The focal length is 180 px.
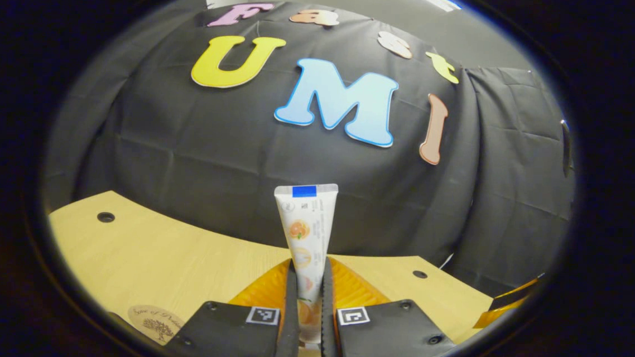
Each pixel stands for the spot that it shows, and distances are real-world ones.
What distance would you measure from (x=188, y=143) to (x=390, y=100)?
77.1 centimetres

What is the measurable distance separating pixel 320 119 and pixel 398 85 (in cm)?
41.3

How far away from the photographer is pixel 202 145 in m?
0.493

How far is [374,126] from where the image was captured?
1.974ft

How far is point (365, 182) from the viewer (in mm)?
608

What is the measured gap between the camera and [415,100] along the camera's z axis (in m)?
0.633

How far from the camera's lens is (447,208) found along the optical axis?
0.718m

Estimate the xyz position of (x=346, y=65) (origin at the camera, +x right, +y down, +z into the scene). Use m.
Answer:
(0.121, -0.512, 0.573)

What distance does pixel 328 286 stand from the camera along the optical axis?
0.294 ft

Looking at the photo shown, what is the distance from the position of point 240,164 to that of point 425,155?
0.705 metres

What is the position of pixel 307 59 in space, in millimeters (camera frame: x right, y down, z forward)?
(-31, -520, 542)

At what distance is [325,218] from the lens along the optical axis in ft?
0.309

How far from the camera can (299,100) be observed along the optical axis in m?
0.551

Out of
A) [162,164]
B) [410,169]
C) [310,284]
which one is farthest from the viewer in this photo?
[410,169]

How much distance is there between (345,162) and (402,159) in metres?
0.236

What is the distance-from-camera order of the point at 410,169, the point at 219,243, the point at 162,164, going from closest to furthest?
1. the point at 219,243
2. the point at 162,164
3. the point at 410,169

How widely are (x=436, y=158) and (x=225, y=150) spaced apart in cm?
83.3

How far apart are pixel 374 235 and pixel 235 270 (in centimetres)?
51.9

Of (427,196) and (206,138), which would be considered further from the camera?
(427,196)

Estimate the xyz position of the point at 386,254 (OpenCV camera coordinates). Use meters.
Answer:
(0.299, 0.367, 0.661)

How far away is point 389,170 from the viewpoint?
2.048 ft

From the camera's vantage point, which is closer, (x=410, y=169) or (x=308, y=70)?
(x=308, y=70)
